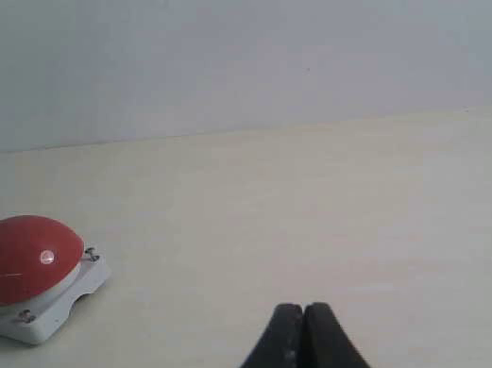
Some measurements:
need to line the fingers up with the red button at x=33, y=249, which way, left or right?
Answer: left
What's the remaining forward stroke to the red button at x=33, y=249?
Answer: 211 millimeters
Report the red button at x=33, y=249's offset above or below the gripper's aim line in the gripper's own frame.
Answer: down 74 millimeters
